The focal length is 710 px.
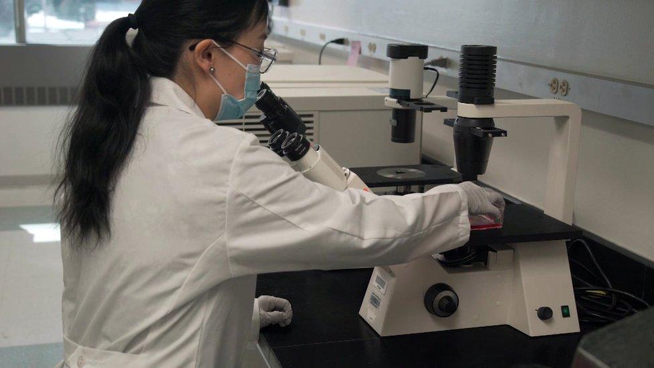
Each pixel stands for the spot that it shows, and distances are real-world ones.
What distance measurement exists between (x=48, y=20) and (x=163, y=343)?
151 inches

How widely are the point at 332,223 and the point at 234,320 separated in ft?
0.80

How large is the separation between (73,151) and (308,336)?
20.4 inches

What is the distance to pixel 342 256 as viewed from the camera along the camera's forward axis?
40.9 inches

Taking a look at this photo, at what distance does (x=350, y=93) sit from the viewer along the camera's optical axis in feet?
6.51

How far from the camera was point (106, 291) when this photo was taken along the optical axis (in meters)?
1.08

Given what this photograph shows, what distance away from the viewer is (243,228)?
99 centimetres

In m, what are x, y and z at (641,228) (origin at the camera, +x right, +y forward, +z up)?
(0.63, 1.42, -0.09)

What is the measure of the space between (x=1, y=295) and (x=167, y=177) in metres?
2.10

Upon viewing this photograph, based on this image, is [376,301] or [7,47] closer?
[376,301]

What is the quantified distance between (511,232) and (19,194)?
3399mm

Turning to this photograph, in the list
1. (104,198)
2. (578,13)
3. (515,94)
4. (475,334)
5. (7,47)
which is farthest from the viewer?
(7,47)

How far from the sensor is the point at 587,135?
1.54 metres

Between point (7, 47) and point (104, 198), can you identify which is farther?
point (7, 47)

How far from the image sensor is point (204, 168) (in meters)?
0.98

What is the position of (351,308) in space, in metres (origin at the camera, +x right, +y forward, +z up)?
(0.05, 1.39, -0.24)

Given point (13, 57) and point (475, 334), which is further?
point (13, 57)

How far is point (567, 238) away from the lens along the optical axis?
1.26m

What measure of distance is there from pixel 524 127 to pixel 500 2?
325 mm

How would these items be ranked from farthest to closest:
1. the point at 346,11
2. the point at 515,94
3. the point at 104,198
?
the point at 346,11, the point at 515,94, the point at 104,198

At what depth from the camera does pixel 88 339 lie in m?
1.12

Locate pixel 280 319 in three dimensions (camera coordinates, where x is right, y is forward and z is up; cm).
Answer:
(-9, 131, -25)

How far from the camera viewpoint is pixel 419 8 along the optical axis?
7.47 ft
